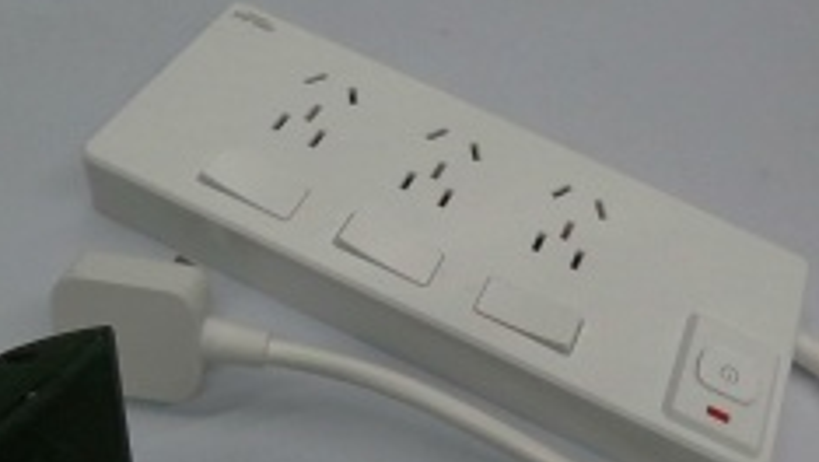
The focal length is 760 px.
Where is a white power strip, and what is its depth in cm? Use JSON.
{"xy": [456, 295], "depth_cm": 21.4}
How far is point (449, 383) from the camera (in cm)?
22.6
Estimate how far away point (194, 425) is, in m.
0.21
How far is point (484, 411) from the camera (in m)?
0.20
